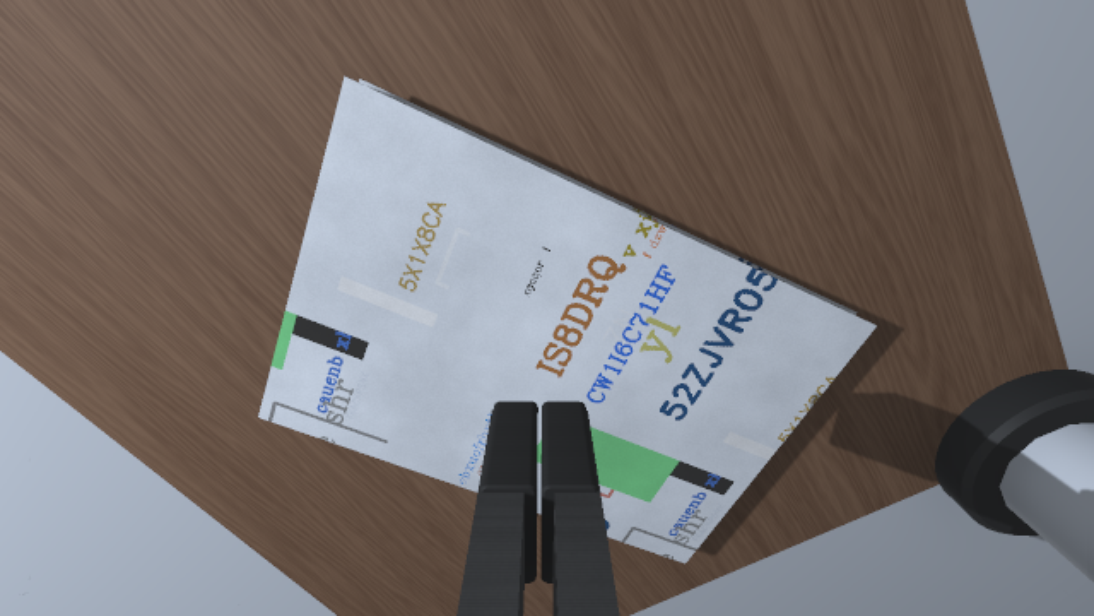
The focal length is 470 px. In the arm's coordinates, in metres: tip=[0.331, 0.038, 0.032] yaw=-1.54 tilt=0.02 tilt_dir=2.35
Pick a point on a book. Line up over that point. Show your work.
Book: at (539, 313)
Where the gripper would land: (543, 315)
Error right in the image ≈ -0.002 m
Error up in the image ≈ 0.001 m
Image right, in the arm's axes = (cos(yaw), sin(yaw)) = (cos(-1.54), sin(-1.54)) = (0.031, -1.000)
Image up, in the arm's axes = (-sin(yaw), cos(yaw)) = (1.000, 0.031)
Move = error right · image right + error up · image up = -0.002 · (0.031, -1.000) + 0.001 · (1.000, 0.031) = (0.001, 0.002) m
Goal = tip + move = (0.331, 0.038) + (0.001, 0.002) = (0.332, 0.040) m
Distance to move = √(0.001² + 0.002²) = 0.002 m
Lined up to begin with (within 0.02 m)? 0.002 < 0.02, so yes
